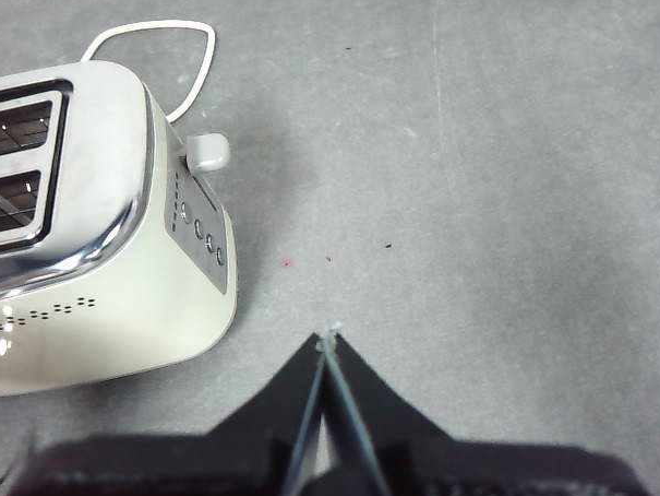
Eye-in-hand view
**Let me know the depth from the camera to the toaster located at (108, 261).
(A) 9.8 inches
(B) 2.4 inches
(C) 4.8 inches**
A

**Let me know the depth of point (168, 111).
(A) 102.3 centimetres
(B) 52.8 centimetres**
B

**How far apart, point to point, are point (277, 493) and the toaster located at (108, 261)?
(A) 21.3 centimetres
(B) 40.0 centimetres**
A

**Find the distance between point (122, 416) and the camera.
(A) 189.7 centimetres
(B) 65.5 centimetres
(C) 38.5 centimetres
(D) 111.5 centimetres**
C

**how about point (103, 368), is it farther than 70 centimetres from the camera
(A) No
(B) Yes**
A

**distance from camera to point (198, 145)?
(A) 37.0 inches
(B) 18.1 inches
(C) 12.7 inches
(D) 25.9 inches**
C

